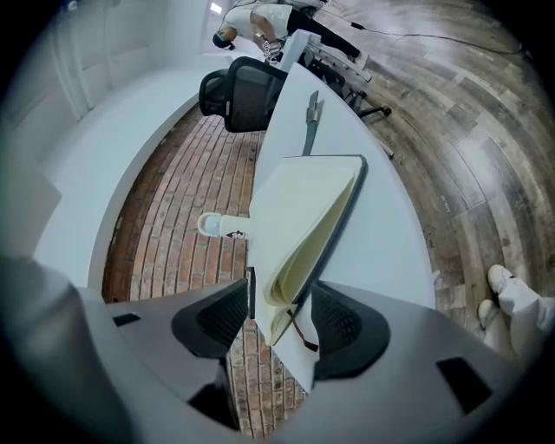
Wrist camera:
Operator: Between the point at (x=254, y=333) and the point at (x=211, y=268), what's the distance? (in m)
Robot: 0.345 m.
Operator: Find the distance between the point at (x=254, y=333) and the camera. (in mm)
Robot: 455 mm.
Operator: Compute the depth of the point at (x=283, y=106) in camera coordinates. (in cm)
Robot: 34.4 cm.
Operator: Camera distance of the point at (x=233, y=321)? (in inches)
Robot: 2.8 in.
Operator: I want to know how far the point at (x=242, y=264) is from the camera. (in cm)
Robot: 56.7 cm.
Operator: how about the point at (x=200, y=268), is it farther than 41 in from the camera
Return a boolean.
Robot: False
